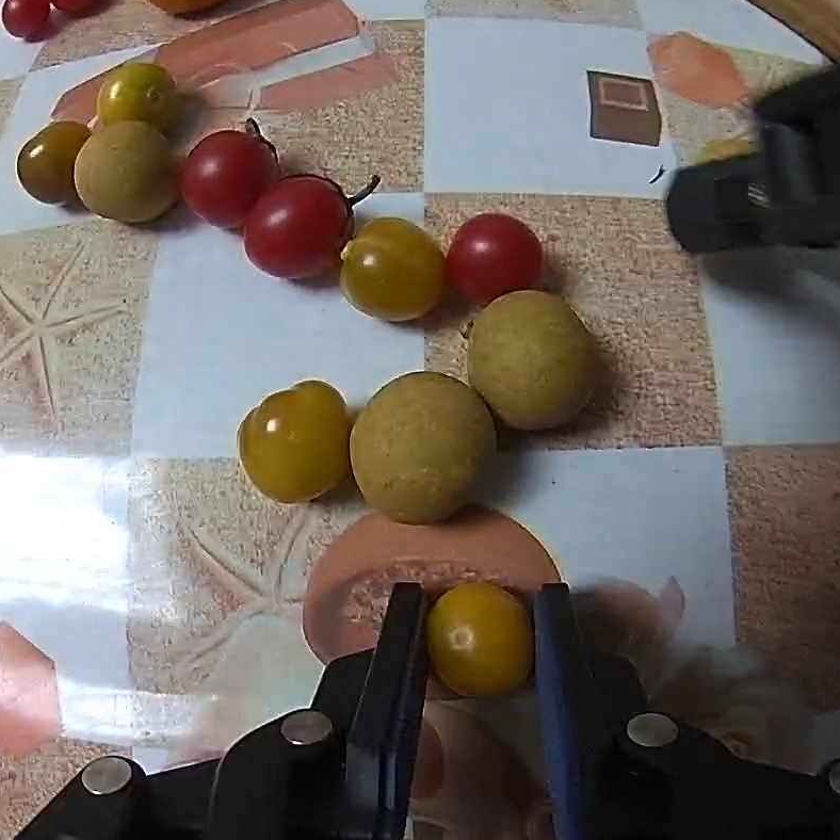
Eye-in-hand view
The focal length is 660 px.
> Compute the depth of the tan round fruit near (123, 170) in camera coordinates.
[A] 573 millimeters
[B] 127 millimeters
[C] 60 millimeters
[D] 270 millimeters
[B]
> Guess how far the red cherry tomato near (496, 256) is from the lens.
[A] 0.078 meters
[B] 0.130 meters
[B]
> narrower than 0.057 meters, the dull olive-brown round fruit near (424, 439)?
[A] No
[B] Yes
[B]
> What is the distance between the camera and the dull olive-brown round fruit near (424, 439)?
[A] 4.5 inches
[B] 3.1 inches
[A]
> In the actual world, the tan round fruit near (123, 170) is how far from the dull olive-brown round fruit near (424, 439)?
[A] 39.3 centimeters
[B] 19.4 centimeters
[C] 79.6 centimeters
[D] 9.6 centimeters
[D]
